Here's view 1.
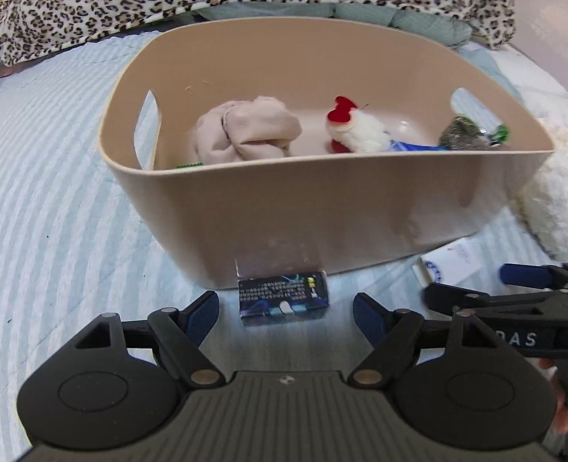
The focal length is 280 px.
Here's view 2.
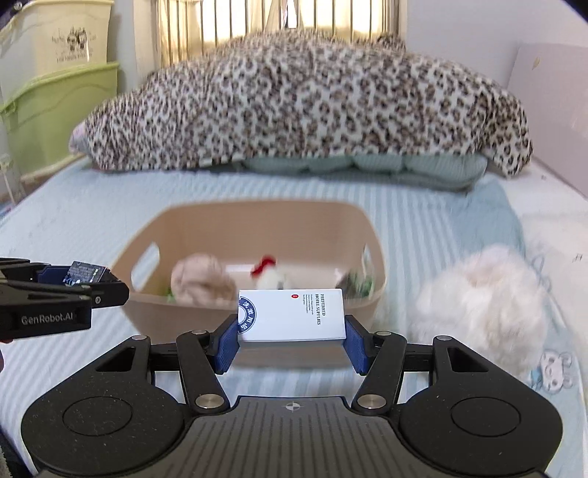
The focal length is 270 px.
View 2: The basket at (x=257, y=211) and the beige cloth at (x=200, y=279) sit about 13 cm from each other.
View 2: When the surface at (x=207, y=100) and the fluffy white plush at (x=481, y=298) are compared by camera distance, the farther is the surface at (x=207, y=100).
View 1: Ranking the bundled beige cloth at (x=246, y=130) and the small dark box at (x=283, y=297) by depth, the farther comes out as the bundled beige cloth.
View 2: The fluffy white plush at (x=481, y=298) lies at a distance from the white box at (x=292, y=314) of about 23 cm.
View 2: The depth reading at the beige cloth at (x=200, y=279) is 33 cm.
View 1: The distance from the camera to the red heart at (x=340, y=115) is 22 cm.
